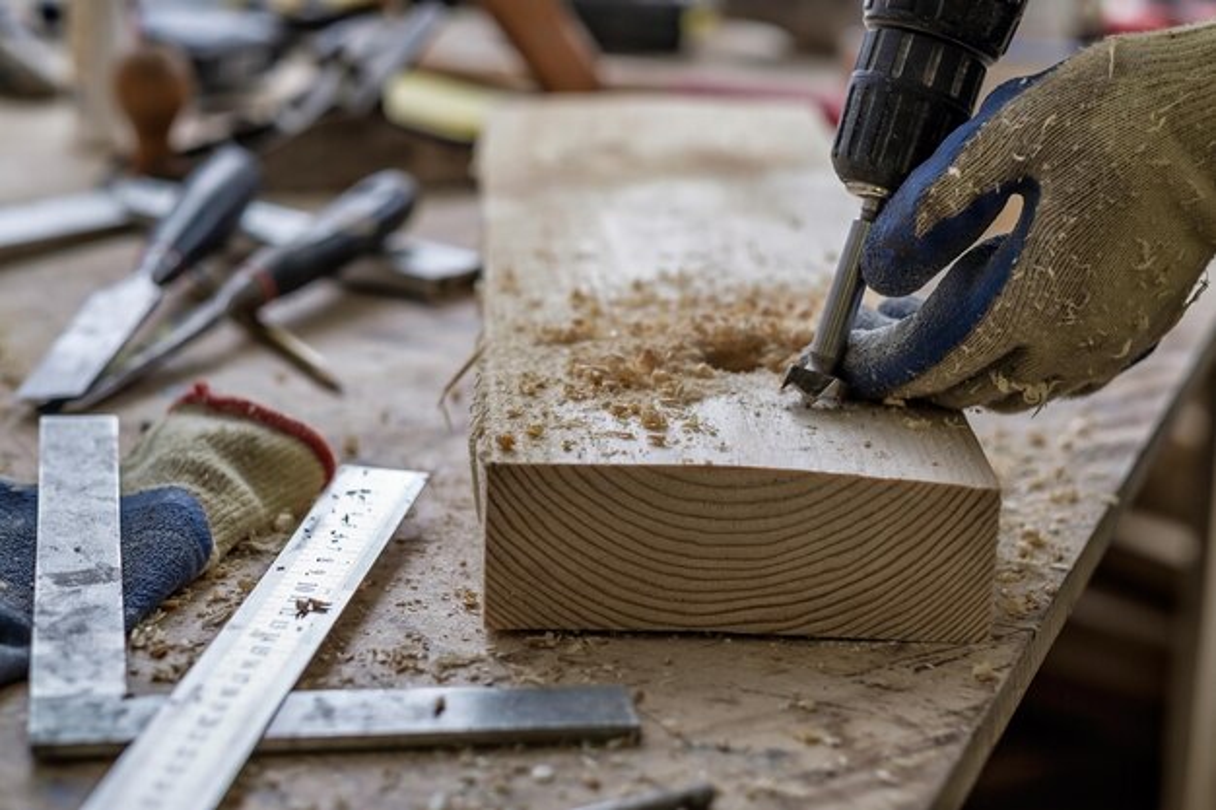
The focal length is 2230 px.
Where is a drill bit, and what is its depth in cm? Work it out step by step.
Pixel: (836, 315)
Opposite edges: (809, 399), (875, 197)
Size in pixels = √((875 − 809)² + (399 − 197)²) = 213 px
Real size ≈ 7.4 cm
Depth = focal length × real size / size in pixels = 2230 × 7.4 / 213 = 77.5 cm
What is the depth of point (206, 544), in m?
0.78
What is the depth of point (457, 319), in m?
1.08
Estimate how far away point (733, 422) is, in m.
0.76
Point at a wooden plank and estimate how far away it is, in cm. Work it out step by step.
Pixel: (694, 395)
Opposite edges: (523, 107), (845, 636)
Size in pixels = √((845 − 523)² + (636 − 107)²) = 619 px
Real size ≈ 21.2 cm
Depth = focal length × real size / size in pixels = 2230 × 21.2 / 619 = 76.4 cm
